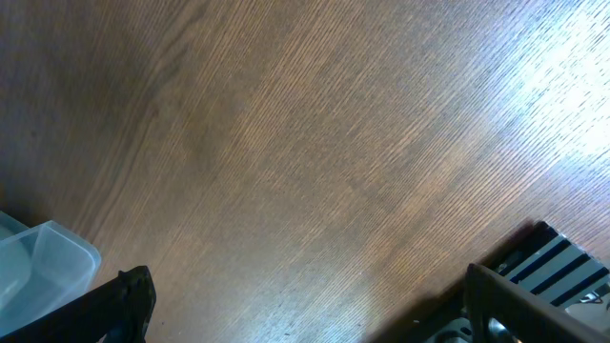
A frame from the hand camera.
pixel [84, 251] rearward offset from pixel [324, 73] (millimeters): 96
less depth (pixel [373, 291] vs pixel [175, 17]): pixel [175, 17]
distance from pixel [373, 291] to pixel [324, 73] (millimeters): 212
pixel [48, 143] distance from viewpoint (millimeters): 308
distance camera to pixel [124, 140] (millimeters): 292
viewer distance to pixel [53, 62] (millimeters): 276
